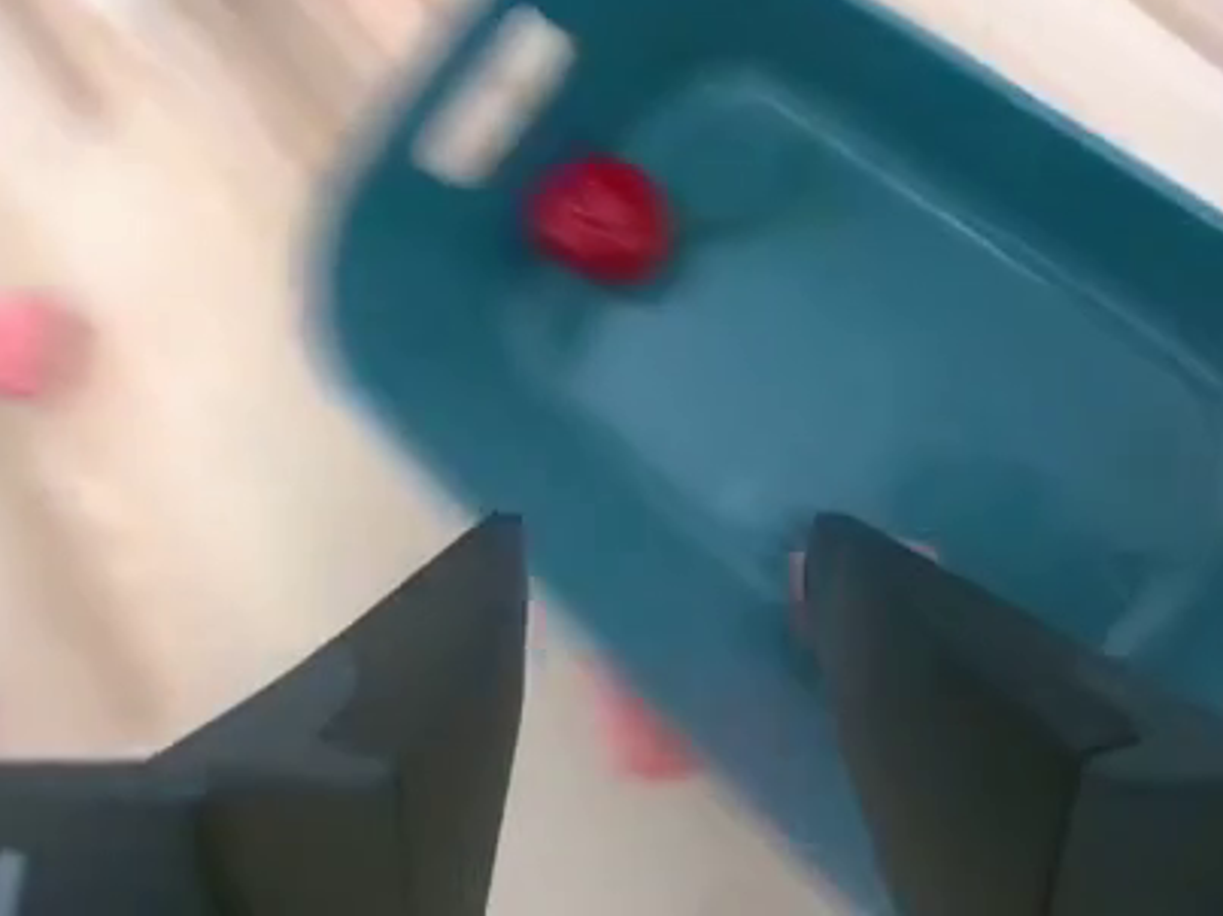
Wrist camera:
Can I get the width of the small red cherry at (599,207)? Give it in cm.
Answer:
2.8
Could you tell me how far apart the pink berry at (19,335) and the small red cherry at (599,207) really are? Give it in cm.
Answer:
16.0
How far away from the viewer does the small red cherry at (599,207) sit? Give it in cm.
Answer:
19.3
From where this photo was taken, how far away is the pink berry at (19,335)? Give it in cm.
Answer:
25.0
